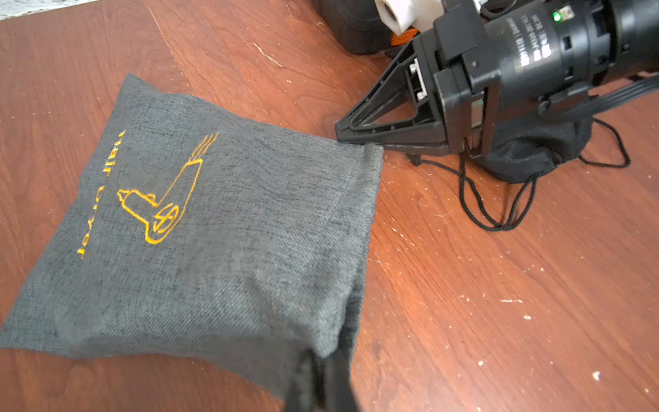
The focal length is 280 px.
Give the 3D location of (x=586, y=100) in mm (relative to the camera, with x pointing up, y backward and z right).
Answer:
(55, -157, 141)

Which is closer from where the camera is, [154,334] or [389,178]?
[154,334]

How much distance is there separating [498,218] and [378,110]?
0.524 ft

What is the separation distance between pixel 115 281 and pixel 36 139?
18.5cm

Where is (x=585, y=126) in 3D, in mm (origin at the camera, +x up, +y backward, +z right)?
(68, -260, 232)

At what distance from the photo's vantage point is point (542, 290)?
247 millimetres

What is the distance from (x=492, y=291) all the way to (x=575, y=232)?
0.378 ft

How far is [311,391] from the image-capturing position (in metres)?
0.08

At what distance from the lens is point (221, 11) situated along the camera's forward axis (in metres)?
0.37

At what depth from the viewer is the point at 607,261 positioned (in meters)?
0.27

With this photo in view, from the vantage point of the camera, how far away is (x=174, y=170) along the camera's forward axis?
22.5cm

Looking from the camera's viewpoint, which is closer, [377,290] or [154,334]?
[154,334]

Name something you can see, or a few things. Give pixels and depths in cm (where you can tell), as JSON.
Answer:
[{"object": "black bag", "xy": [534, 153], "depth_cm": 26.6}, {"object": "grey bag", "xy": [205, 243]}]

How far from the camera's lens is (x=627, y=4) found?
13.4 centimetres

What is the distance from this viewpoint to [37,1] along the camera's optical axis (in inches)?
13.64

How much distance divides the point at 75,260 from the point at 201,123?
5.48 inches

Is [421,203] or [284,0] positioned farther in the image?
[284,0]

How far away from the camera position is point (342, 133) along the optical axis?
0.22m
